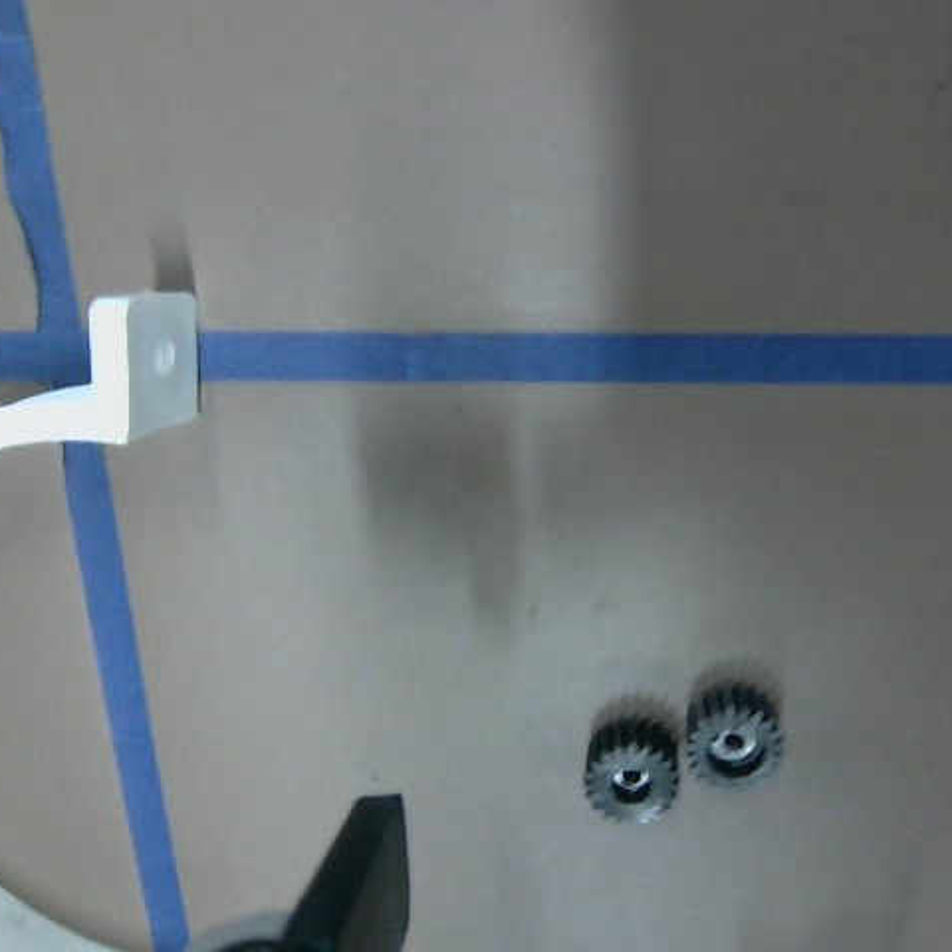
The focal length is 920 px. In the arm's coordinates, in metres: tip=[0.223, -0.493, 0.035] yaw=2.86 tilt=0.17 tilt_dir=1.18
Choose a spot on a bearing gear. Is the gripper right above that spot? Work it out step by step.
Bearing gear: pixel (629, 778)
Spot straight below the gripper: (669, 672)
Error right in the image ≈ -0.010 m
Error up in the image ≈ -0.026 m
Image right, in the arm's axes = (cos(yaw), sin(yaw)) = (cos(2.86), sin(2.86)) = (-0.961, 0.278)
Image up, in the arm's axes = (-sin(yaw), cos(yaw)) = (-0.278, -0.961)
Move = error right × image right + error up × image up = -0.010 × (-0.961, 0.278) + (-0.026) × (-0.278, -0.961) = (0.017, 0.022) m
Goal = tip + move = (0.223, -0.493) + (0.017, 0.022) = (0.240, -0.471) m
Length of the move = √(0.017² + 0.022²) = 0.028 m
Lined up (within 0.02 m)? 0.028 ≥ 0.02, so no
